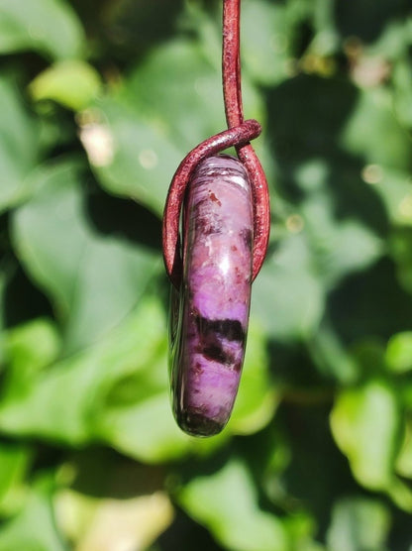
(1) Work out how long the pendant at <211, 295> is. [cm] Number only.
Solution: 3.1
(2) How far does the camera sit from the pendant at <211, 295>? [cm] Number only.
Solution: 14.4
